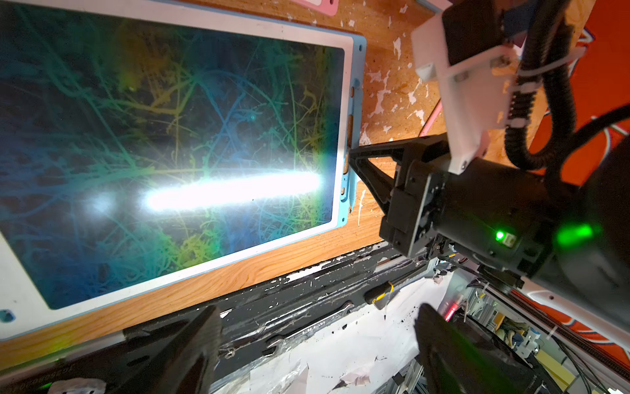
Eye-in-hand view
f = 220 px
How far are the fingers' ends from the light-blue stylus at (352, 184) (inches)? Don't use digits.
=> Seven inches
